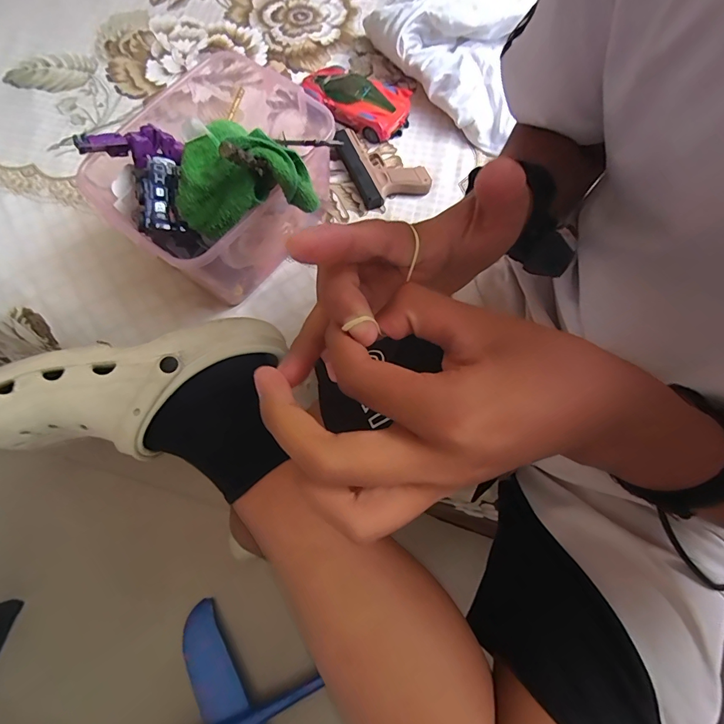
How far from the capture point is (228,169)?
383mm

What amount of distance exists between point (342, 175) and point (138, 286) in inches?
13.32

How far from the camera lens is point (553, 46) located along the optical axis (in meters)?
0.285

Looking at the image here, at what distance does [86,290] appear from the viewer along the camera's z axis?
54.9 centimetres

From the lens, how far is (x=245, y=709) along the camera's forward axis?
761mm

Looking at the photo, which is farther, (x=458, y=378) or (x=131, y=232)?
(x=131, y=232)

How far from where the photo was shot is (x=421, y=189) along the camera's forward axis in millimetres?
593

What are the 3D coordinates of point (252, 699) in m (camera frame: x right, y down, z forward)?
(-0.212, 0.651, 0.771)

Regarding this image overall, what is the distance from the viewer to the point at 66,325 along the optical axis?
1.789 ft

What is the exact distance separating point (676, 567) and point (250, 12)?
3.325 feet

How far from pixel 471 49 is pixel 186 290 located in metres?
0.539

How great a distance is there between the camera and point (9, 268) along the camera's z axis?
0.564m

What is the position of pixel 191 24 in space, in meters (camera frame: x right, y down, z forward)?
(-0.312, -0.619, 0.733)

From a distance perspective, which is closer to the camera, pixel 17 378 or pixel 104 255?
pixel 17 378

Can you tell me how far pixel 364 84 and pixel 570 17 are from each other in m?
0.432

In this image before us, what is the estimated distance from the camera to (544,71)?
30.2cm

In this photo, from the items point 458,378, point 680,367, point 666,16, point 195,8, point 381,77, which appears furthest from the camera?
point 195,8

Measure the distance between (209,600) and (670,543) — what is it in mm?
849

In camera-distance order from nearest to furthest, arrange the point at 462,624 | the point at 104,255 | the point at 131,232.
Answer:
1. the point at 462,624
2. the point at 131,232
3. the point at 104,255

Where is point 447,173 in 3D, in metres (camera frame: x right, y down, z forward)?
(0.130, -0.286, 0.606)

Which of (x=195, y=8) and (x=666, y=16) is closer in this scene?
(x=666, y=16)

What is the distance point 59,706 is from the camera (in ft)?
2.469

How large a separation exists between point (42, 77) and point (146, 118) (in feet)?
0.746
